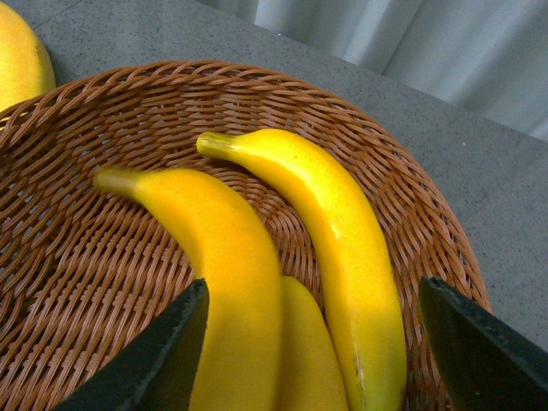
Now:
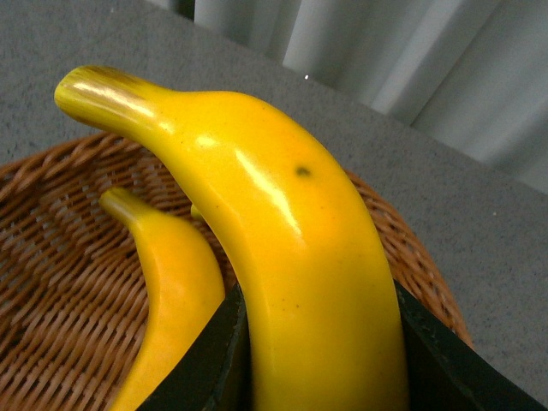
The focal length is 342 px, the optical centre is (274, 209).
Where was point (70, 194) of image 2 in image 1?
[84, 132]
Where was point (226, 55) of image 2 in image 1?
[200, 17]
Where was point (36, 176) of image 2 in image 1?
[51, 113]
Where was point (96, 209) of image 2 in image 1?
[107, 149]
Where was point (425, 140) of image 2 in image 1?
[396, 86]
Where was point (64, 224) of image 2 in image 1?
[81, 162]
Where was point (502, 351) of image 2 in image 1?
[481, 253]
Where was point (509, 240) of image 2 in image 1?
[478, 165]
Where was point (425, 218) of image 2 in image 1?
hidden
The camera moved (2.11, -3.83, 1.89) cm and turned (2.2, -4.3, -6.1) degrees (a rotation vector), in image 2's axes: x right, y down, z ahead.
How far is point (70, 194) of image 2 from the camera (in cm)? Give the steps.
Match in image 1: (84, 132)
Lens distortion: small
Without the rotation = (84, 132) rotated by (-2.2, 4.3, 6.1) degrees = (126, 131)
Shift in y = 131 − 194 = -63 px
Pixels from centre = 131 − 209 = -78 px
Depth = (focal length × move down − pixels from centre × move ahead) / shift = (342 × (-3.83) − (-78) × 1.89) / (-63) = (-1309.86 − (-147.42)) / (-63) = -1162.44 / (-63) = 18.5 cm
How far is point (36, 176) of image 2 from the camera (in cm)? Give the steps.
Match in image 1: (51, 113)
Lens distortion: small
Without the rotation = (51, 113) rotated by (-2.2, 4.3, 6.1) degrees = (98, 110)
Shift in y = 110 − 176 = -66 px
Pixels from centre = 110 − 209 = -99 px
Depth = (focal length × move down − pixels from centre × move ahead) / shift = (342 × (-3.83) − (-99) × 1.89) / (-66) = (-1309.86 − (-187.11)) / (-66) = -1122.75 / (-66) = 17.0 cm
